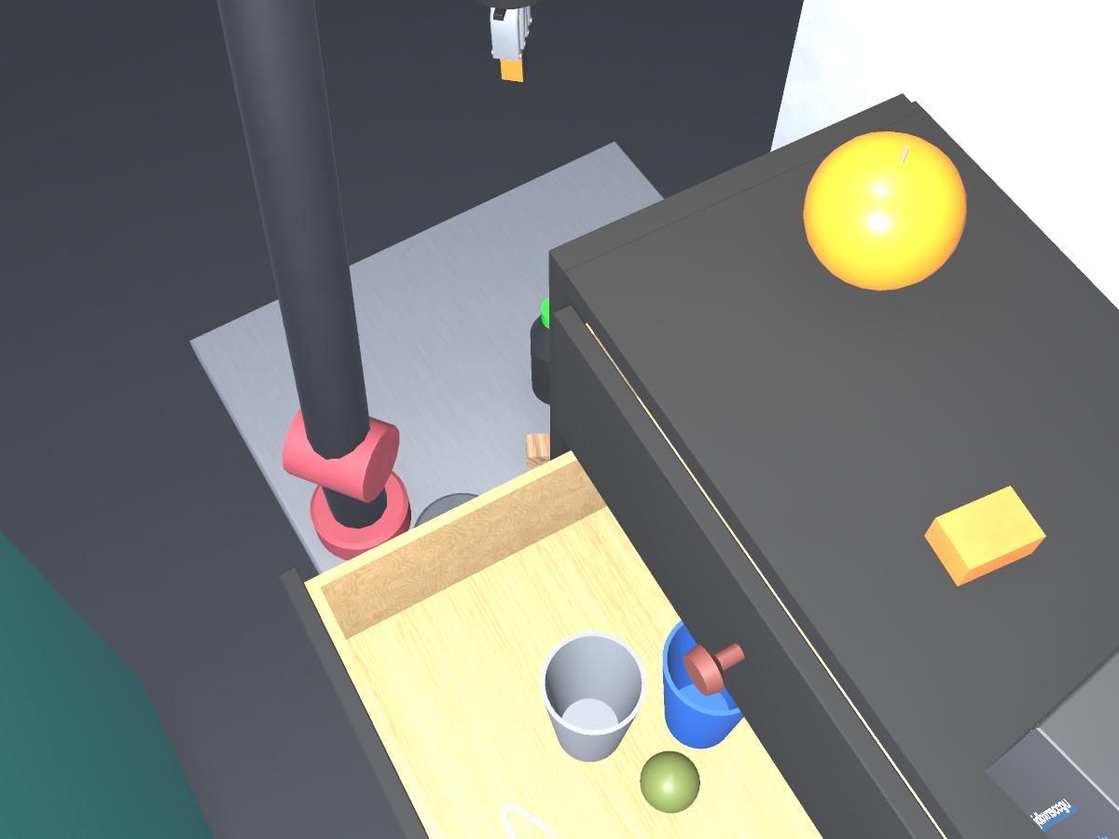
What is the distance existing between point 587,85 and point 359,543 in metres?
1.495

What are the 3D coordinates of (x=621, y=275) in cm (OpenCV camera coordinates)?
(3.5, -8.0, 67.5)

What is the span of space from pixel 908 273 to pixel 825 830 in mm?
300

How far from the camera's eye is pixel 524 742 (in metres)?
0.835

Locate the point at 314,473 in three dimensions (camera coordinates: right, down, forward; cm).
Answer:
(-19.6, 4.3, 96.9)

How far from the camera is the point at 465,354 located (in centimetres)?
119.6

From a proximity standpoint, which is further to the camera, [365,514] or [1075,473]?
[365,514]

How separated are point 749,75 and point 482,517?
1734 millimetres

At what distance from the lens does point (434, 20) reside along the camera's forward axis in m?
2.416

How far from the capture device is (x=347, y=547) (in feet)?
3.466

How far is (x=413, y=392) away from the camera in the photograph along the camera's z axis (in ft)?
3.851

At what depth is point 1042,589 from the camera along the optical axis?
0.581 meters

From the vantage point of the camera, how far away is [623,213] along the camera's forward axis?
1287mm

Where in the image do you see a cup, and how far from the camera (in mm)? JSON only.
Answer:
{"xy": [592, 693], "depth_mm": 839}

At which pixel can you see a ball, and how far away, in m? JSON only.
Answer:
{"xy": [670, 781], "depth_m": 0.783}

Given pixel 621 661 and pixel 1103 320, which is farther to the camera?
pixel 621 661

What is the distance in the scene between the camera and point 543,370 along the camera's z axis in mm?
1119

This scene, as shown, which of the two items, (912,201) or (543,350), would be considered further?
(543,350)

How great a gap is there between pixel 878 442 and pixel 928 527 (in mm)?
51
